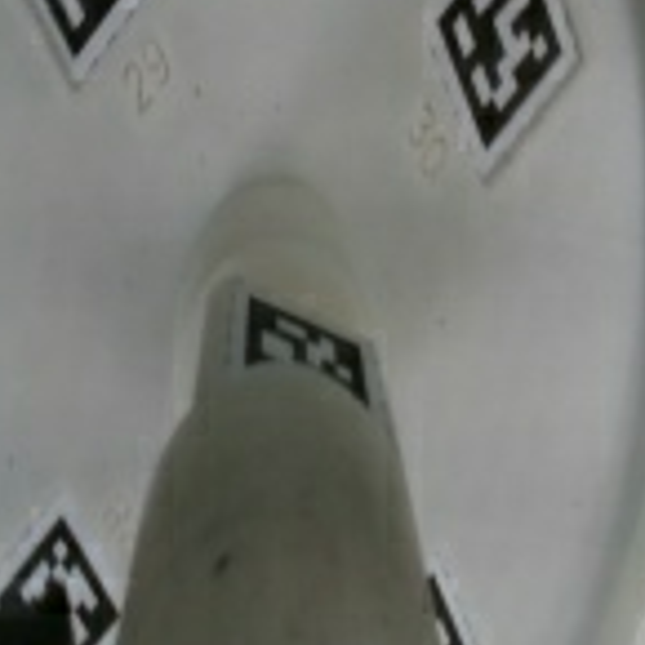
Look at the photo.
- Give the depth of the spot at pixel (353, 487) relative to the camera.
a: 41 mm
b: 84 mm
- b: 84 mm
- whats closer to the camera the spot at pixel (246, 540) or the spot at pixel (162, 278)
a: the spot at pixel (162, 278)
b: the spot at pixel (246, 540)
- b: the spot at pixel (246, 540)
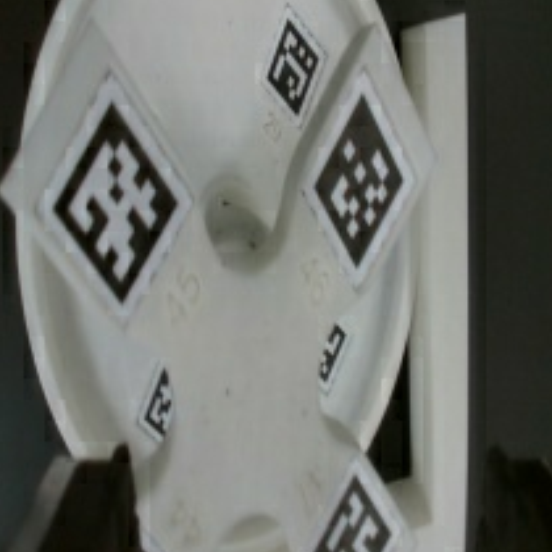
- Give the depth of the spot at pixel (114, 445) relative to the camera.
a: 394 mm
b: 132 mm
c: 228 mm
- c: 228 mm
- whats closer to the camera the spot at pixel (122, 98) or the spot at pixel (148, 356)
a: the spot at pixel (122, 98)
b: the spot at pixel (148, 356)
- a: the spot at pixel (122, 98)
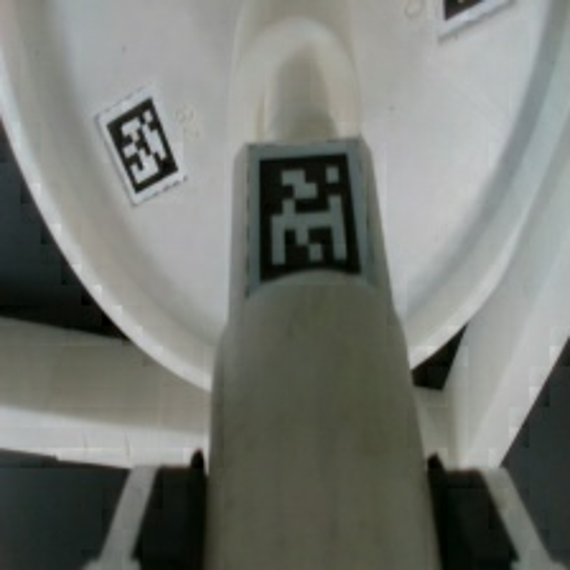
- Give the depth of the spot at pixel (123, 304) relative to the camera.
a: 178 mm
b: 87 mm
- a: 178 mm
